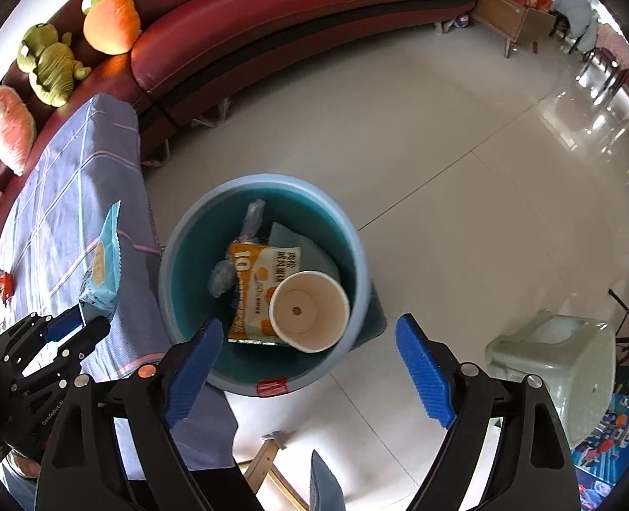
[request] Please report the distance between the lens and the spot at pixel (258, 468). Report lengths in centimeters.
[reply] Approximately 42.8 cm
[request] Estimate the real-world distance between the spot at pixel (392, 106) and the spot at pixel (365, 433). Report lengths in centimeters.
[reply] Approximately 105.2 cm
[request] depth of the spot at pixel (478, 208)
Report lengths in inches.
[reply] Approximately 25.9 in
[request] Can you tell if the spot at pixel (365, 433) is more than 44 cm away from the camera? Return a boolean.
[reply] True
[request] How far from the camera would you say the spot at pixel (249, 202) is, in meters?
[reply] Approximately 0.294 m
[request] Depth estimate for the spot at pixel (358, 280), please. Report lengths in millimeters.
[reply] Approximately 225 mm
